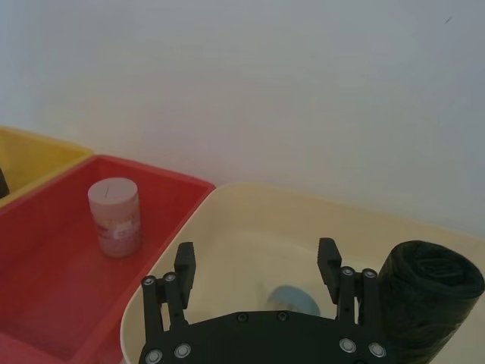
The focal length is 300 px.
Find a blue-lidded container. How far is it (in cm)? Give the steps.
Pixel: (292, 298)
Endpoints: (269, 295), (315, 302)
Apparent size = sqrt((315 - 269)^2 + (302 - 295)^2) = 47 px
True size: about 5.0 cm
Depth = focal length * true size / apparent size = 300 * 5.0 / 47 = 31.9 cm
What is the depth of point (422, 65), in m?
0.32
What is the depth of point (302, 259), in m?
0.38
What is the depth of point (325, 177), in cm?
41.2
